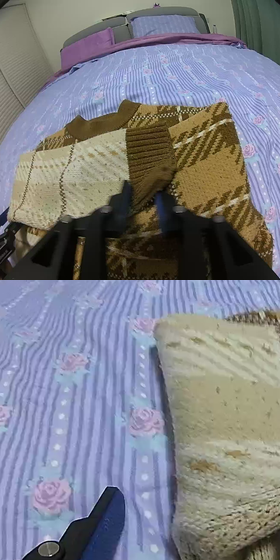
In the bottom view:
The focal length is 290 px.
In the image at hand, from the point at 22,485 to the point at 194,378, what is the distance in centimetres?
9.9

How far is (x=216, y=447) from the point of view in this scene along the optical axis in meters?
0.112

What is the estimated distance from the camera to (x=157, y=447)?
0.139 m

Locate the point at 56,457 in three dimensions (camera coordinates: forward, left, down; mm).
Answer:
(140, 42, 18)

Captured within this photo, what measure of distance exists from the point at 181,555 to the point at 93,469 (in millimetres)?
56

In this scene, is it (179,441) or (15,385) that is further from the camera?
(15,385)

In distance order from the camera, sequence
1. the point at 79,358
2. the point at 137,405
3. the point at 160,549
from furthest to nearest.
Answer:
the point at 79,358 → the point at 137,405 → the point at 160,549

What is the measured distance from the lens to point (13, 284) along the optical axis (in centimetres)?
31.1

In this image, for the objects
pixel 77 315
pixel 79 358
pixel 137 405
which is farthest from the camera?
pixel 77 315

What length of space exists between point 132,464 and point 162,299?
0.529 feet

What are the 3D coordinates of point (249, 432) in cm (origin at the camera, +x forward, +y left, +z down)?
(11.3, -4.5, 0.5)

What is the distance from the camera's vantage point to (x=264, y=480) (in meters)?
0.096

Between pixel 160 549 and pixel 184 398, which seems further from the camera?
pixel 184 398

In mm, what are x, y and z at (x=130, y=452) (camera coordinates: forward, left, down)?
(139, 4, 16)

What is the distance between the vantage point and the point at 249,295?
0.238m

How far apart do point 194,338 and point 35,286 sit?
228 millimetres

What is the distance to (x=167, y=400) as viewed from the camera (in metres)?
0.159

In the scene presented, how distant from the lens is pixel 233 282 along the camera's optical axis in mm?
260

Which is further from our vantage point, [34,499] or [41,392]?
[41,392]

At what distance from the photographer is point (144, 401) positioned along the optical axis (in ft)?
0.522

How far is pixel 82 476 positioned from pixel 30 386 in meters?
0.076

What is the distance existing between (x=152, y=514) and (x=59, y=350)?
13.2cm

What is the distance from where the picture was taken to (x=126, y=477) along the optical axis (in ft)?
0.427
